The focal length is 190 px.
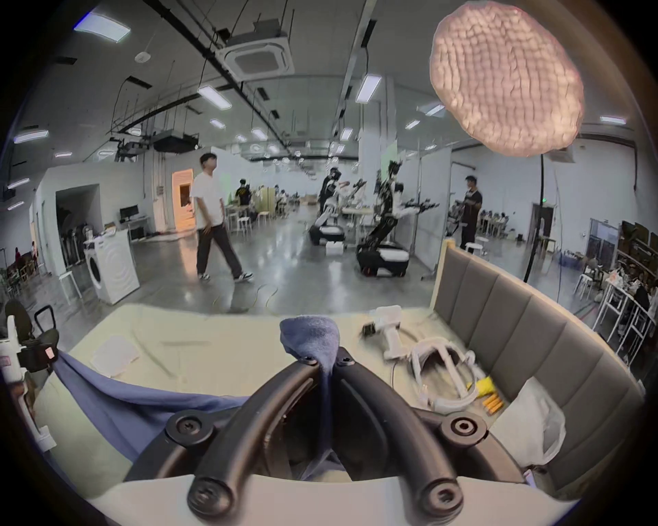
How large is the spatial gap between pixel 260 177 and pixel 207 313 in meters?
6.08

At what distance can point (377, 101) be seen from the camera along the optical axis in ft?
14.67

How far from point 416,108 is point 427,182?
532.5 centimetres

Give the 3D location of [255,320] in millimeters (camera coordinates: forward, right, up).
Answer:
(862, -351, -272)

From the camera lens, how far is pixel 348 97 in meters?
4.80

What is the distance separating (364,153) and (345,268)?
13.590ft

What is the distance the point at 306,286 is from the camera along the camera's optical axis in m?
2.25

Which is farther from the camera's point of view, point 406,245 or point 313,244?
point 313,244

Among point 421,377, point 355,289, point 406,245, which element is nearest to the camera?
point 421,377

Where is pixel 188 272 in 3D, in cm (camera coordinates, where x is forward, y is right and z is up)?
(251.8, -218.8, -14.1)

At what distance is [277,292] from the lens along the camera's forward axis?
6.864ft

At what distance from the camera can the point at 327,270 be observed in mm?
2728

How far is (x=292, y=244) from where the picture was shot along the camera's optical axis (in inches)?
156.50

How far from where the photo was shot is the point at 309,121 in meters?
6.28

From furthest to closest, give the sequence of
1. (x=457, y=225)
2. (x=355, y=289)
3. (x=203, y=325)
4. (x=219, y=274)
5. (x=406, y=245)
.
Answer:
1. (x=406, y=245)
2. (x=457, y=225)
3. (x=219, y=274)
4. (x=355, y=289)
5. (x=203, y=325)

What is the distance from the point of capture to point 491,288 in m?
0.53

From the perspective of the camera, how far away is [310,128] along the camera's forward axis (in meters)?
6.49

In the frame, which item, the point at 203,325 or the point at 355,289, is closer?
the point at 203,325

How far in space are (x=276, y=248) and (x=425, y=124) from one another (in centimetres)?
710.2

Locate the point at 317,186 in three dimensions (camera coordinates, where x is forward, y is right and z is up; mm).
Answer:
(6842, -440, 2861)

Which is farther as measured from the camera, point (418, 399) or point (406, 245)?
point (406, 245)

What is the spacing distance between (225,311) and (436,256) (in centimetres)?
266.1

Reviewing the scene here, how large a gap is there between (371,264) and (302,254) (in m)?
1.42
